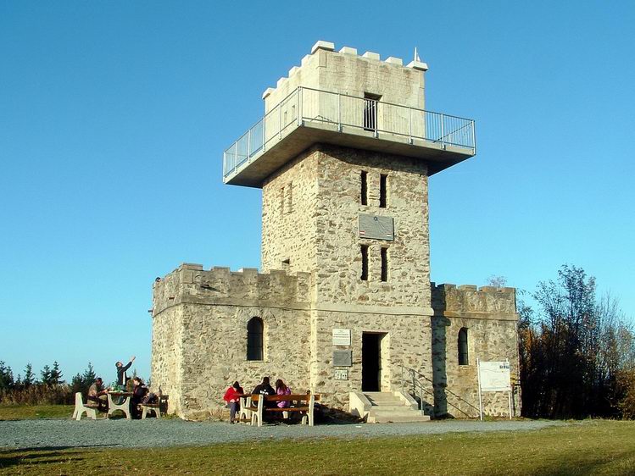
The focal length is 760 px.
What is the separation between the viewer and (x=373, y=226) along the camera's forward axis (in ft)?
76.7

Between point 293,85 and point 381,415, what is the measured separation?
11.0 metres

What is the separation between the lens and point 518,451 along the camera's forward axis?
1255 centimetres

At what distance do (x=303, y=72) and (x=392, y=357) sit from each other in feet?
30.8

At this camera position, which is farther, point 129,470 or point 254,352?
point 254,352

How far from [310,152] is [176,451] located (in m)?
12.7

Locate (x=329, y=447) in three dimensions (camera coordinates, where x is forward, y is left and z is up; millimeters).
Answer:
(13141, -204, -3606)

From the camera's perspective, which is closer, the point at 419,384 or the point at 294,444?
the point at 294,444

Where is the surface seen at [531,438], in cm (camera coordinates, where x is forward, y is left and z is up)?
(1499, -420, -393)

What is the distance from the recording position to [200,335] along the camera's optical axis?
21108 millimetres

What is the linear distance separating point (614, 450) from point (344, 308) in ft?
35.0

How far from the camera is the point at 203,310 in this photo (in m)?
21.3

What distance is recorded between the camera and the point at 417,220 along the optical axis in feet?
79.5

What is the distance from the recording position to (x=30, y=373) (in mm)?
30587

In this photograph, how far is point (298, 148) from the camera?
23625 millimetres

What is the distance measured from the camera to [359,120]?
2358cm

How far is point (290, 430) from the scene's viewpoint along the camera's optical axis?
16937mm

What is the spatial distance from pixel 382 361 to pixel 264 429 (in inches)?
266

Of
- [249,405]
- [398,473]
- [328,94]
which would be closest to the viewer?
[398,473]

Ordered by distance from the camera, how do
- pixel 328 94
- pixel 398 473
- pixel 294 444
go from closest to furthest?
pixel 398 473
pixel 294 444
pixel 328 94

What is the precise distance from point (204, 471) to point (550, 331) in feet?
90.1

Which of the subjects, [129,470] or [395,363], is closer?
[129,470]

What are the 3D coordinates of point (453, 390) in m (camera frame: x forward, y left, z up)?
(24.00, -4.26, -4.80)
